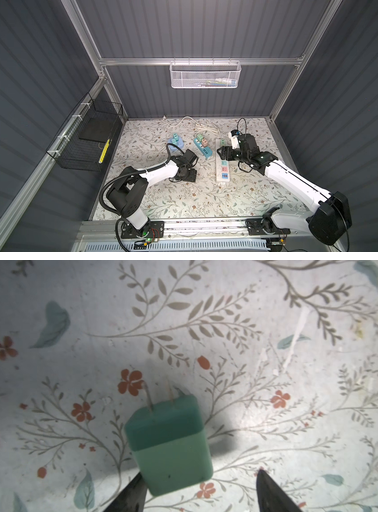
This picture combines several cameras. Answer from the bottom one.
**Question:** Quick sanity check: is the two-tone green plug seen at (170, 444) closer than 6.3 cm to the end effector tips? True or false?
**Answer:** true

